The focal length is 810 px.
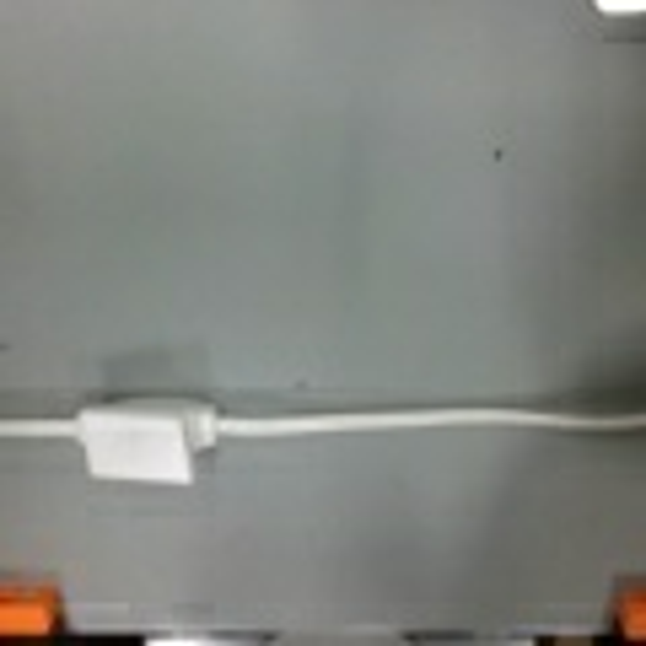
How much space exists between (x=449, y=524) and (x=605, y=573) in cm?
7.7

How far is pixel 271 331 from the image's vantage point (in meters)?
0.34

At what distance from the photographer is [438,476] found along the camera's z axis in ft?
1.19

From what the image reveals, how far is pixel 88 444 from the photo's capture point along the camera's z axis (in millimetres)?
336

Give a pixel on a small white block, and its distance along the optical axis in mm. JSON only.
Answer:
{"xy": [137, 444], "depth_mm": 331}

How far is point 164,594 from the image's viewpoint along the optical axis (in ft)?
1.27

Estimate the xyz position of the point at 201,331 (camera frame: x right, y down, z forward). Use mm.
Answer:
(-61, -7, 336)

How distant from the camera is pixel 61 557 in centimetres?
38.1

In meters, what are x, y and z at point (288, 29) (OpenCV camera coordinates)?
(-0.022, -0.113, 0.291)

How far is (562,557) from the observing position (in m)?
0.38

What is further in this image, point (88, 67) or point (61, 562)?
point (61, 562)

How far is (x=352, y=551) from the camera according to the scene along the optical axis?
0.38 metres

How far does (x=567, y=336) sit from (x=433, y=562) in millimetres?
124

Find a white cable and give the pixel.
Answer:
(433, 422)

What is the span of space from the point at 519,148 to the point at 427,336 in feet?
0.27

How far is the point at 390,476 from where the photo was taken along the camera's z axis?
1.193 feet

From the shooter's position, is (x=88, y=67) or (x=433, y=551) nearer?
(x=88, y=67)
